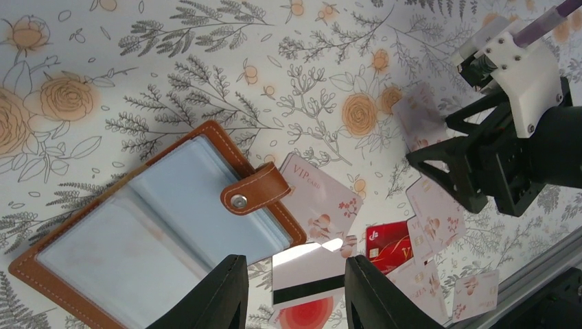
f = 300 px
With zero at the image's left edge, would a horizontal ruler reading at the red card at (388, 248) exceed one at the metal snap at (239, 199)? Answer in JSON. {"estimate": "yes"}
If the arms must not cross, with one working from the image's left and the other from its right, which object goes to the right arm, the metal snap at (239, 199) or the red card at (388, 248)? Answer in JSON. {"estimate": "the red card"}
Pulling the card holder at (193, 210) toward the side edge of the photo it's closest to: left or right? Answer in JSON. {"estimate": "left"}
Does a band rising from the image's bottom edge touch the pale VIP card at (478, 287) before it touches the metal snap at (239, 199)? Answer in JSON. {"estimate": "yes"}
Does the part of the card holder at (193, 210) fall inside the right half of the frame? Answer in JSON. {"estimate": "no"}
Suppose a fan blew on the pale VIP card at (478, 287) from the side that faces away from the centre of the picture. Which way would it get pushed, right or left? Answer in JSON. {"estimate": "left"}
